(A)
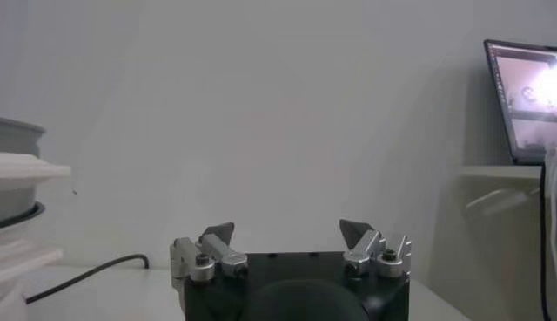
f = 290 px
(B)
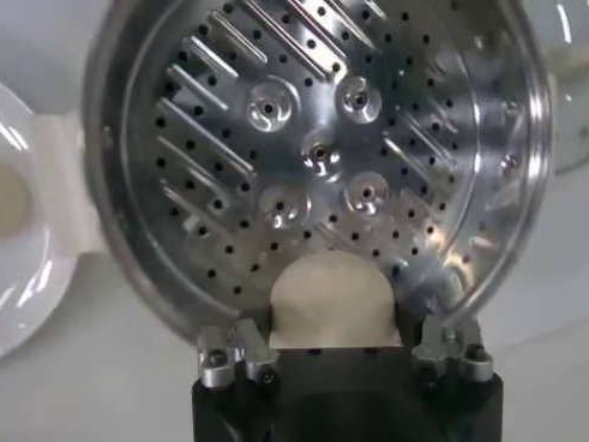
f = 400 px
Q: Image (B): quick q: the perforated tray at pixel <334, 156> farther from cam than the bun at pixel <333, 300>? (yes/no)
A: Yes
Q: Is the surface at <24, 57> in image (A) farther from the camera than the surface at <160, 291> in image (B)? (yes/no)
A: Yes
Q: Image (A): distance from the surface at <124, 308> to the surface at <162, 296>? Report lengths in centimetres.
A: 5.3 centimetres
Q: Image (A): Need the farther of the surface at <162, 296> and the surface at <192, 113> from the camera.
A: The surface at <192, 113>
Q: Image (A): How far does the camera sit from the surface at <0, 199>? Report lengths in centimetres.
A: 21.1 centimetres
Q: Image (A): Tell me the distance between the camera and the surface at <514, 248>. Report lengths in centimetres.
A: 61.2 centimetres
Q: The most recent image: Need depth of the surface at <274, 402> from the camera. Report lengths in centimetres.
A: 12.7 centimetres
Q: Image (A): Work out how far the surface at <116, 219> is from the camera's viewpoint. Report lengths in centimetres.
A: 52.2 centimetres
